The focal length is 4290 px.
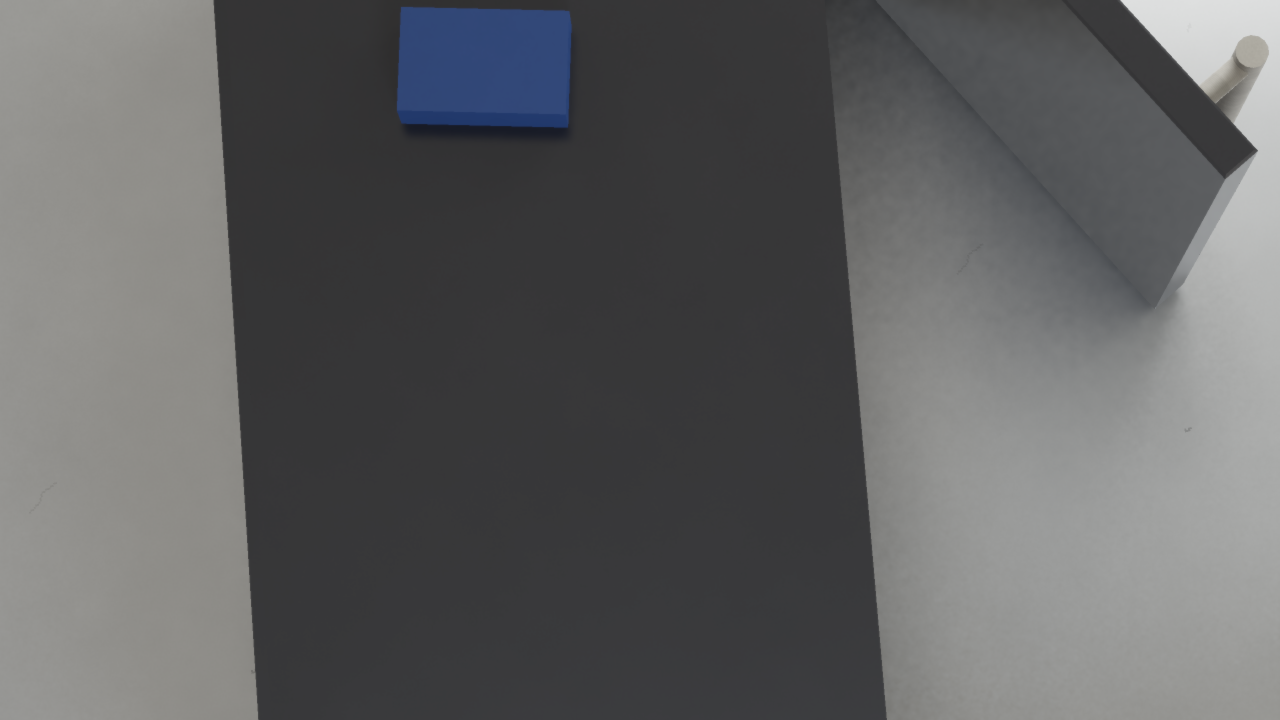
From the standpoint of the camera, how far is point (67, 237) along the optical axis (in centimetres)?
159.5

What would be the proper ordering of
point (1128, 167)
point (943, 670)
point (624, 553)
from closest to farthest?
point (624, 553)
point (1128, 167)
point (943, 670)

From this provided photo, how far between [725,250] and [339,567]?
0.157 metres

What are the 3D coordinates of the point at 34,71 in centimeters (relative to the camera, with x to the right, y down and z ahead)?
(-22.7, -10.8, 160.6)

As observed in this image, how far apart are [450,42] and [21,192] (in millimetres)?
311

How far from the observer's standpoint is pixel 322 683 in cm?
132.8

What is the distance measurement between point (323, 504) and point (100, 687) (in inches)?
10.28

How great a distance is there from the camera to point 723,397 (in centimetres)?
134.0

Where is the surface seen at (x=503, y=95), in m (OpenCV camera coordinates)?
(-0.043, -0.083, 1.338)

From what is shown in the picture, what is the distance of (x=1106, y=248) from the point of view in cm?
157.3

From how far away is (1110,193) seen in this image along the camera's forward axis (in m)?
1.501

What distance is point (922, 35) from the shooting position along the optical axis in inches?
61.99

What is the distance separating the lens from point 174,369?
158.6 centimetres

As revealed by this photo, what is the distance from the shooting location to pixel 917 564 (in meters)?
1.568

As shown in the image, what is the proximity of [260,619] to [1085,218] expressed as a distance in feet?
1.275

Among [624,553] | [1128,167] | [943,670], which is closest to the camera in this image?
[624,553]

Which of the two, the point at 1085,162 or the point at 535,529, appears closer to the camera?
the point at 535,529

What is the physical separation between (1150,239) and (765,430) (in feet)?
0.733

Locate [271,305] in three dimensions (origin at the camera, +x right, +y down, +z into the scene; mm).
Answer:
(-116, -17, 1348)

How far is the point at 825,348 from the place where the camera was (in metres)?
1.342

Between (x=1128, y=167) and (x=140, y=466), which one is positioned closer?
(x=1128, y=167)

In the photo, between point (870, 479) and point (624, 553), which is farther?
point (870, 479)

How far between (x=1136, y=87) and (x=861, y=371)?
0.250 metres
